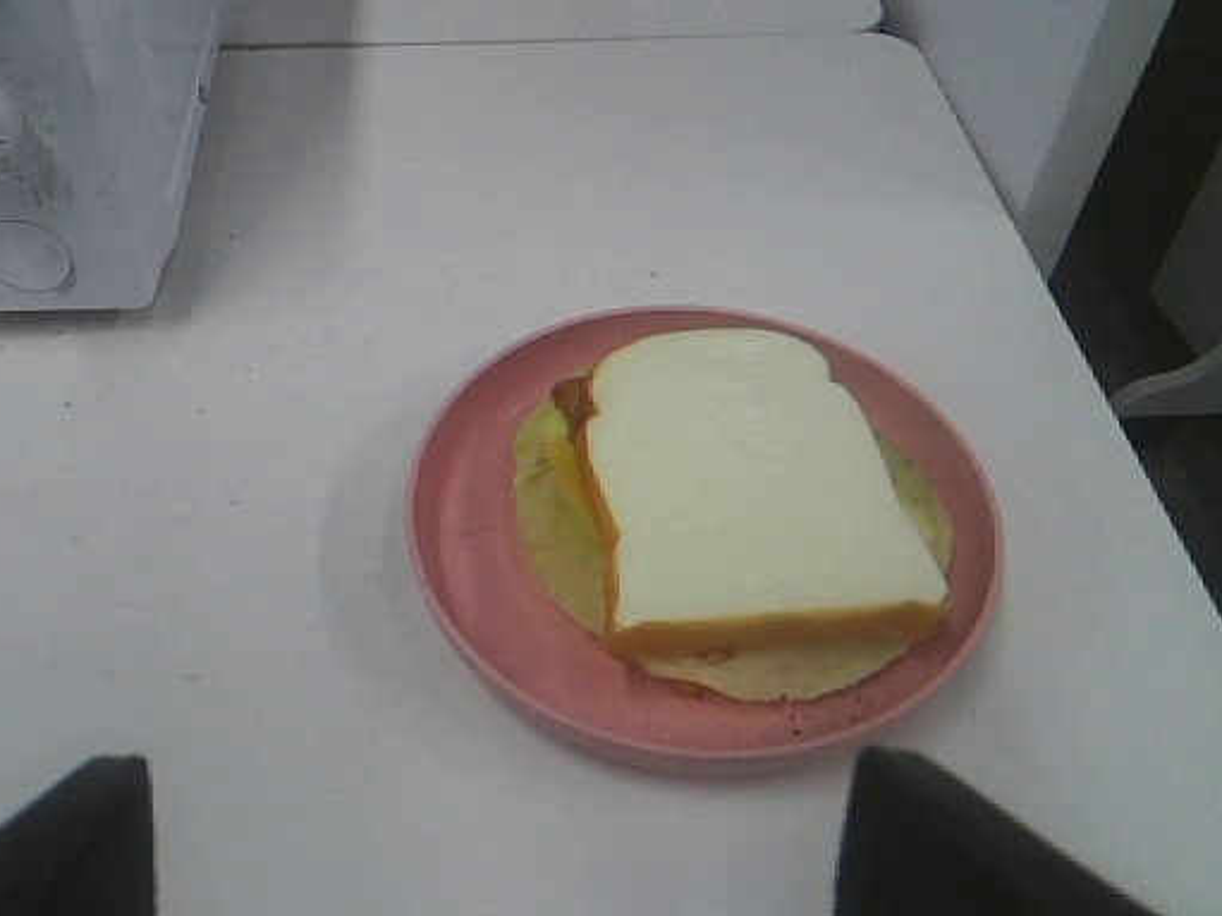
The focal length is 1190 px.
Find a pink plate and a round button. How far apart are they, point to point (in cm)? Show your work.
Pink plate: pixel (484, 591), depth ≈ 43.2 cm
Round button: pixel (27, 257), depth ≈ 49.1 cm
Offset across the image ≈ 23.0 cm
Depth offset = 49.1 − 43.2 = 5.9 cm
Distance = √(offset across the image² + depth offset²) = √(23.0² + 5.9²) = 23.7 cm
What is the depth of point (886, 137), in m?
0.629
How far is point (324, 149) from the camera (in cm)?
62.1
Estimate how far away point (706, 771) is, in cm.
37.9
